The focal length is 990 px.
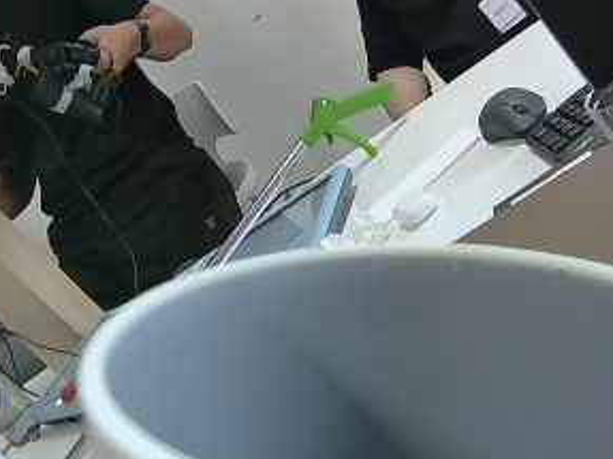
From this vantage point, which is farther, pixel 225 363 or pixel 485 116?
pixel 485 116

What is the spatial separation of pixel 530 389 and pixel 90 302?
167.2cm

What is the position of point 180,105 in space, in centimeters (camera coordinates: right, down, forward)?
(-26.4, -25.9, 205.6)

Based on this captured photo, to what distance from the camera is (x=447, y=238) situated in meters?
1.05

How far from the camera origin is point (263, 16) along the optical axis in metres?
2.68

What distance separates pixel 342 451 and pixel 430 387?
0.056 feet

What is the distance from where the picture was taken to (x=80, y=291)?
1.76 meters

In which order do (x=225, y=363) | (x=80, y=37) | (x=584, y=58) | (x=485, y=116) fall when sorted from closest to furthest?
(x=225, y=363) < (x=584, y=58) < (x=485, y=116) < (x=80, y=37)

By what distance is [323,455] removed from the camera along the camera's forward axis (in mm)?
158

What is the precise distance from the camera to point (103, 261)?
6.235ft

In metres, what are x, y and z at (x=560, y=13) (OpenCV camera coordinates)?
(0.180, -0.153, 0.687)

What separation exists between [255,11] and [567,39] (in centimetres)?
206.3

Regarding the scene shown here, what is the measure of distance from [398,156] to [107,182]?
730mm

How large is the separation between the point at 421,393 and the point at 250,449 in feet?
0.10

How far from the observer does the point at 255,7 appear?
2.67 meters

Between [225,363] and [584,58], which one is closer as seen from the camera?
[225,363]

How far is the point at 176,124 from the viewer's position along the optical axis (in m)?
2.00

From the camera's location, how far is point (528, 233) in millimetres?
706

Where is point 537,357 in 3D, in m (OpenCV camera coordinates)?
(0.035, 0.019, 0.153)

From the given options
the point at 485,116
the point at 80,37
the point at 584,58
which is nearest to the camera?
the point at 584,58

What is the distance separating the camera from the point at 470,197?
108.0 centimetres
